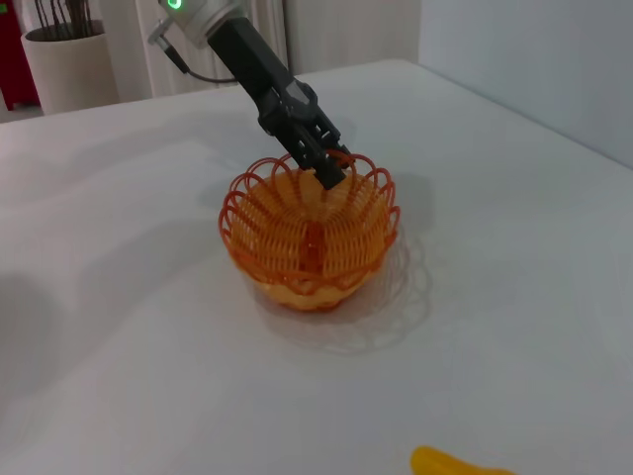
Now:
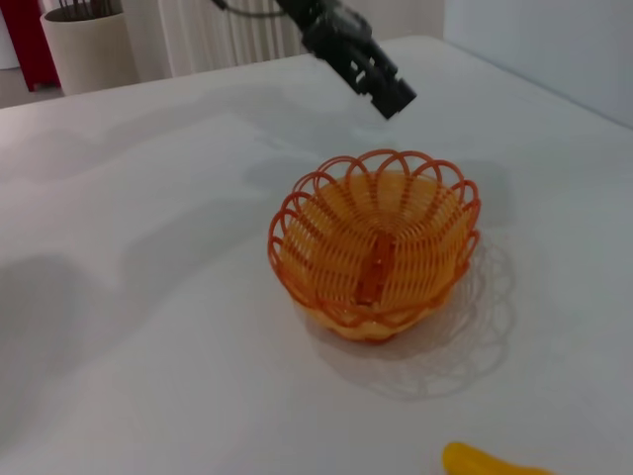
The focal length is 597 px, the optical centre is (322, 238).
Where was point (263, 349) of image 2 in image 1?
[237, 360]
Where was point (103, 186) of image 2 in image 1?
[81, 202]
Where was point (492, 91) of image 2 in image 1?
[463, 113]
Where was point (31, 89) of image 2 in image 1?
[10, 108]
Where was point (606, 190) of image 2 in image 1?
[570, 207]
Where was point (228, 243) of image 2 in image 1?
[205, 258]
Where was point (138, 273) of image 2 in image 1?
[115, 287]
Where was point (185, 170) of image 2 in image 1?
[163, 187]
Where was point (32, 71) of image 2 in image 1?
[11, 91]
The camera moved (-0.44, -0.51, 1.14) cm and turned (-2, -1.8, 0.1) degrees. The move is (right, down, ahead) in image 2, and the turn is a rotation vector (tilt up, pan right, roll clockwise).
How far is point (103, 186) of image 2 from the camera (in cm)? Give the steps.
Same point in image 1: (81, 202)
Lens distortion: small
With the camera's turn undone = (81, 202) rotated by (2, 1.8, -0.1) degrees = (102, 182)
Disparity in y = 182 − 186 = -4 px, too small to triangulate
Depth by eye ≈ 53.0 cm
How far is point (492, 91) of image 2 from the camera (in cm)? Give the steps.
Same point in image 1: (463, 113)
Lens distortion: small
With the camera's turn undone = (463, 113) rotated by (2, 1.8, -0.1) degrees = (484, 90)
Disparity in x = 484 − 492 = -8 px, too small to triangulate
Depth by eye ≈ 65.0 cm
